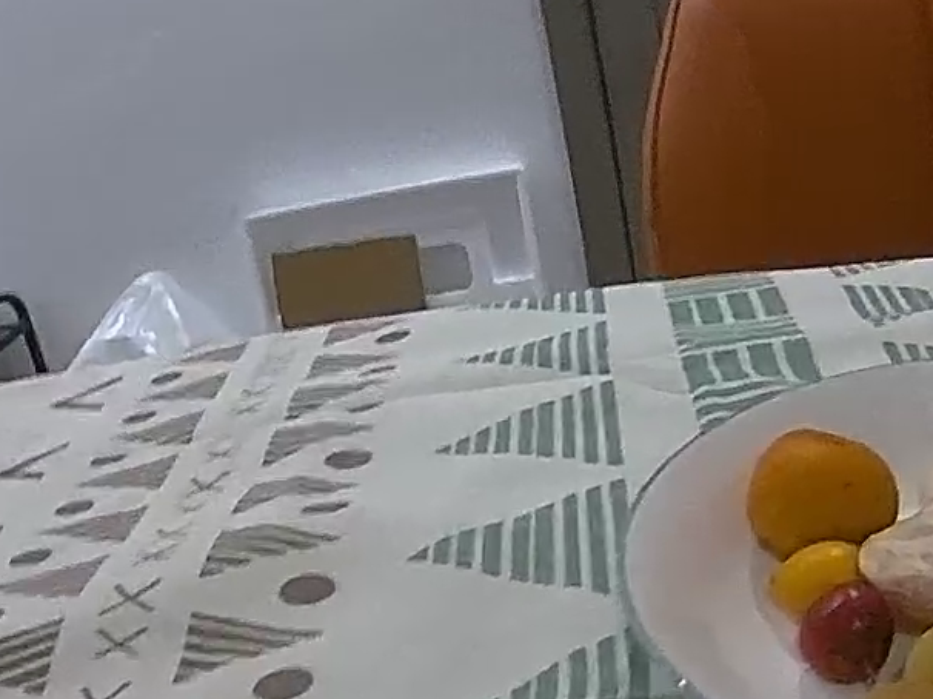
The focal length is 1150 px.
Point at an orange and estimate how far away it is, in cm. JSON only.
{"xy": [810, 490], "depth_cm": 31.2}
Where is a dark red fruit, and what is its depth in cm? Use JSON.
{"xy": [846, 636], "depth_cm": 27.3}
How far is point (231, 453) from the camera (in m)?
0.49
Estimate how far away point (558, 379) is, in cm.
48.8
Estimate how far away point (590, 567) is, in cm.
35.3
